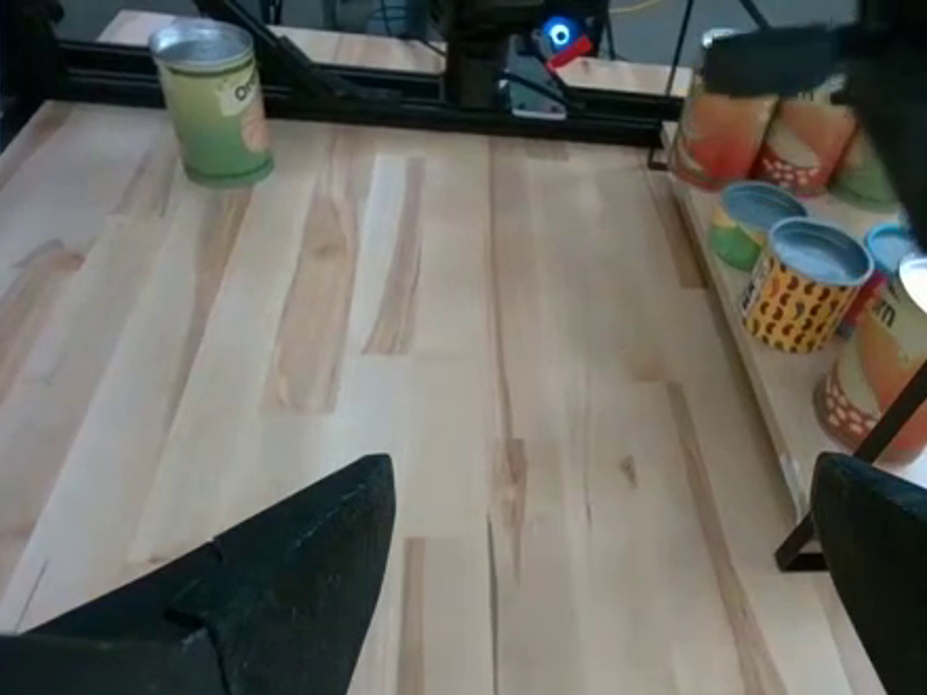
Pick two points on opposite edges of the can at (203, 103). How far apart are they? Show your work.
True size: about 6.6 cm
Edges: (170, 113), (260, 88)
Size in the image = sqrt((260 - 170)^2 + (113 - 88)^2) = 93 px
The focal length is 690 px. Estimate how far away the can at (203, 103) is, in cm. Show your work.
Distance = focal length * true size / size in the image = 690 * 6.6 / 93 = 49.0 cm
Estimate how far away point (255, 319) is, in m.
0.446
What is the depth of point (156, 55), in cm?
47.2
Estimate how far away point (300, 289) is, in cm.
46.9
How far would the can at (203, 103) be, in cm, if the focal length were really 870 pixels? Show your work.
Distance = focal length * true size / size in the image = 870 * 6.6 / 93 = 61.7 cm
